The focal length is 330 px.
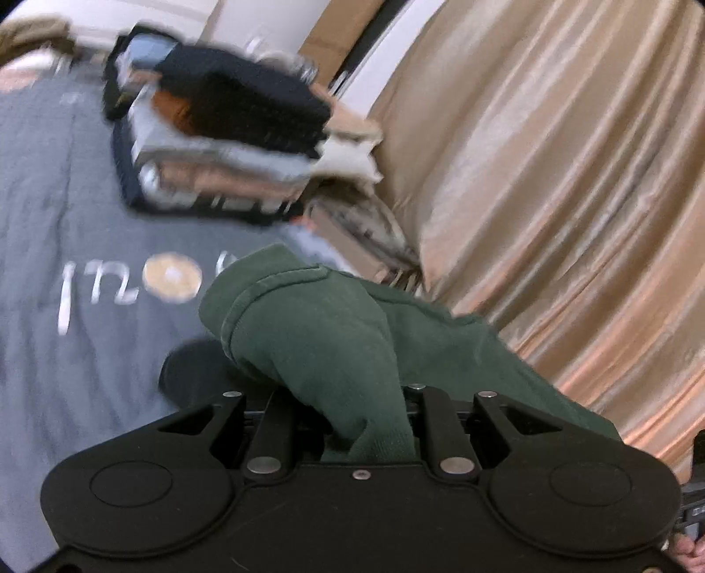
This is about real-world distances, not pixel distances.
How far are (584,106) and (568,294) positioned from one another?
0.559 metres

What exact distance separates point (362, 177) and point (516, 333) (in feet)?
2.354

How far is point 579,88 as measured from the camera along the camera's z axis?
0.679 meters

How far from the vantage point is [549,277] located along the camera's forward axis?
812 millimetres

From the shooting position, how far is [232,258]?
1.048 ft

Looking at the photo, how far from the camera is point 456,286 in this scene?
100.8 centimetres

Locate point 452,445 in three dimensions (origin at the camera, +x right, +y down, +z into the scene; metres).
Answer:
(0.021, 0.035, 0.066)

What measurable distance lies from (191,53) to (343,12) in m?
1.257

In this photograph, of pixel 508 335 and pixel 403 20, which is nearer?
pixel 508 335

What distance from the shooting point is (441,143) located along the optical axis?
1.000 meters

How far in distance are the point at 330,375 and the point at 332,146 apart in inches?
44.26

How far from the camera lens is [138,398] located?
0.158m

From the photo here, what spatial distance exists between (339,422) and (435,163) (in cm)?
107.8

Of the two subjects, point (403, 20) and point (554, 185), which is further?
point (403, 20)

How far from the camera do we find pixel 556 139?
2.494 feet

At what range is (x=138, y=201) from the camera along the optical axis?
298 mm

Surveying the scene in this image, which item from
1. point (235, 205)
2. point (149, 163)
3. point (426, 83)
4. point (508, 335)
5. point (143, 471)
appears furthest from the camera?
point (426, 83)

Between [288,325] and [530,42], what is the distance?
116.7cm

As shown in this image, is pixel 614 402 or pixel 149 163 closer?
pixel 149 163

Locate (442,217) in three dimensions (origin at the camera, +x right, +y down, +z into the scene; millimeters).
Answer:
(260, -231, 1019)

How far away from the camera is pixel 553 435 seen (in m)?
0.063

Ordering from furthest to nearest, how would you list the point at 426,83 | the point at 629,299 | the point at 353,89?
the point at 353,89 > the point at 426,83 > the point at 629,299

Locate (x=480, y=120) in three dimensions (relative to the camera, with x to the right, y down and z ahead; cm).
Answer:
(37.6, -53.2, 89.0)
